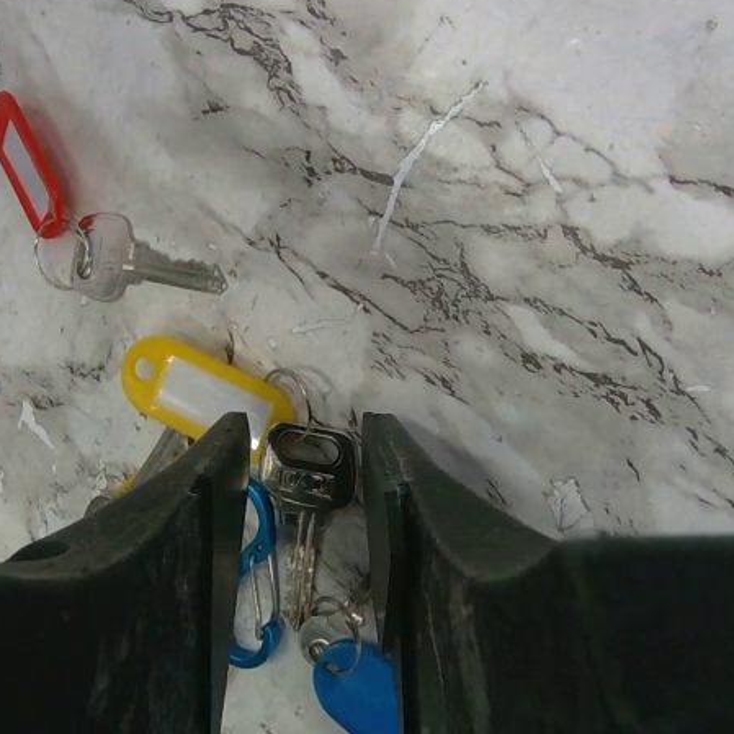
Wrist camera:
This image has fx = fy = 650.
Of the two objects the red-tagged key at 31,177 and the blue-tagged key at 358,700, the farther one from the fingertips is the red-tagged key.
Since the blue-tagged key at 358,700 won't move, the yellow-tagged key at 180,386 must go to the right in the image to meet it.
Considering only the image's vertical axis, the way the yellow-tagged key at 180,386 lies from the blue-tagged key at 358,700 is up.
